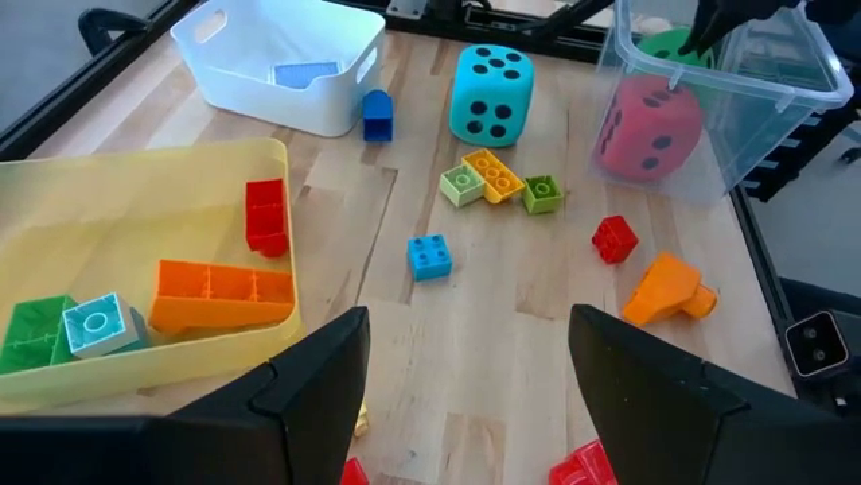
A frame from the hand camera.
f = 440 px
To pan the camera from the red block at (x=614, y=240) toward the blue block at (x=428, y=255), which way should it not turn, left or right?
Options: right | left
right
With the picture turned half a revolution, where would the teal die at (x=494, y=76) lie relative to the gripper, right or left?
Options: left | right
left
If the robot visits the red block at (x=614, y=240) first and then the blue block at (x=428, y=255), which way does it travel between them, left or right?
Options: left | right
left
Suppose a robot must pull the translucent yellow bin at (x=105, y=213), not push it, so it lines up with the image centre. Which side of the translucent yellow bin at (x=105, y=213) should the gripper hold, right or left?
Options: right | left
right
